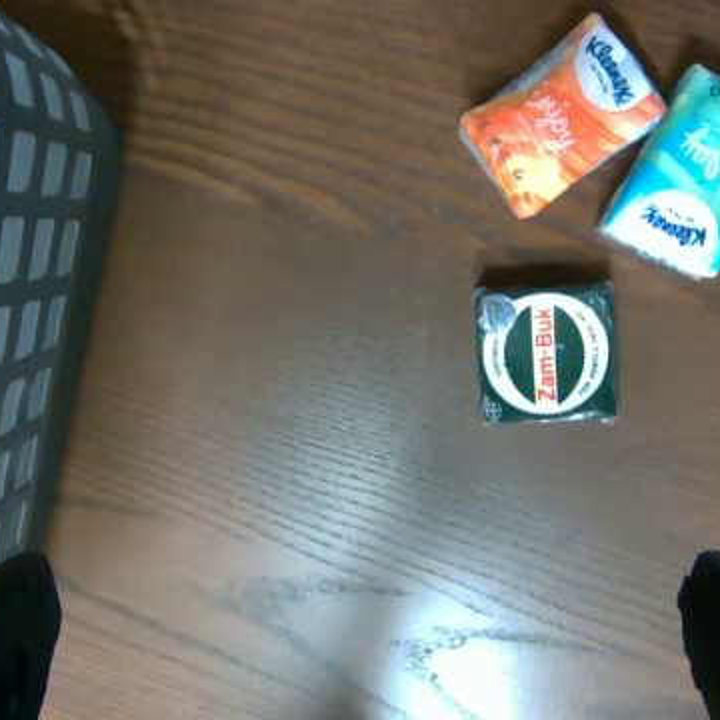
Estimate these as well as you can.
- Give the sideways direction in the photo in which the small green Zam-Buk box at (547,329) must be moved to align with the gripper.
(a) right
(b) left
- b
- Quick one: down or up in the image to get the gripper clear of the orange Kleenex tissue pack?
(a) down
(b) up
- a
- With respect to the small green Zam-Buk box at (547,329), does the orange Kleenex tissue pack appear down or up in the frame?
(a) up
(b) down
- a
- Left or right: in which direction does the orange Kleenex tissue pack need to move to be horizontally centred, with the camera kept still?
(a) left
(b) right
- a
